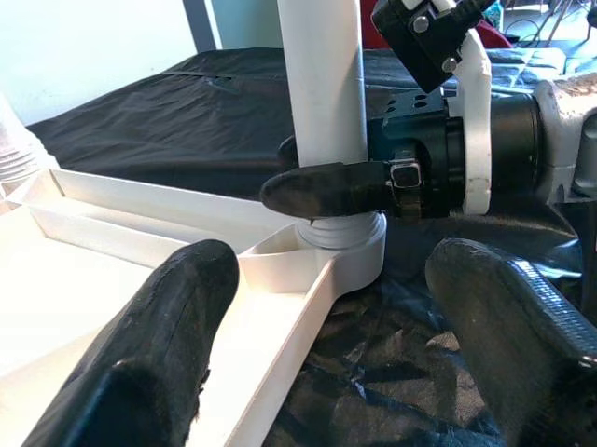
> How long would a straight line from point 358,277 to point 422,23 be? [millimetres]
Looks like 132 mm.
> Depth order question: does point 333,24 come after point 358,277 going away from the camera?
no
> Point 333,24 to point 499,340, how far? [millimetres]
roughly 138 mm
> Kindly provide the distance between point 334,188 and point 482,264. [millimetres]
Close to 107 mm.
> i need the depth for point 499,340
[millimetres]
Roughly 72 mm.
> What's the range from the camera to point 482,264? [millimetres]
The depth is 78 mm.
